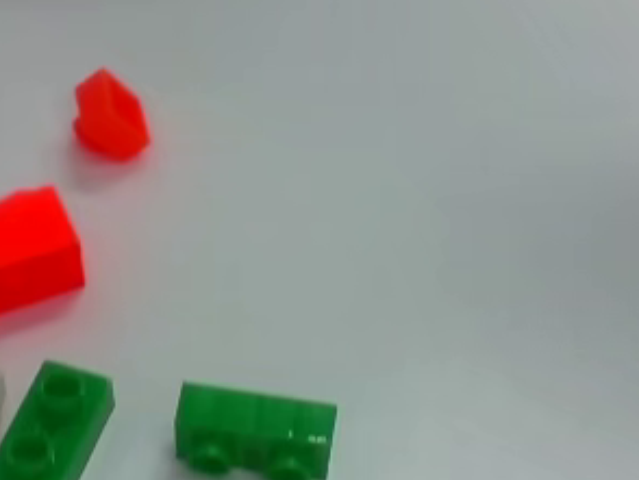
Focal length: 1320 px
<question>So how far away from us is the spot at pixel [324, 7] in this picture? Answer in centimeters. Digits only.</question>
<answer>36.0</answer>
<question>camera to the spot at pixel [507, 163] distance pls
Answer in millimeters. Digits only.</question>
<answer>326</answer>
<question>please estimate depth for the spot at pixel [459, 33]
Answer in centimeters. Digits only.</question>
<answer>35.5</answer>
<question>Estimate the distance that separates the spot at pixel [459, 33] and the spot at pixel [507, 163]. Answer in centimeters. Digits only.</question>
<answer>4.6</answer>
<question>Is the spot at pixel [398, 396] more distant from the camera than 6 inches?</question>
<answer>yep</answer>
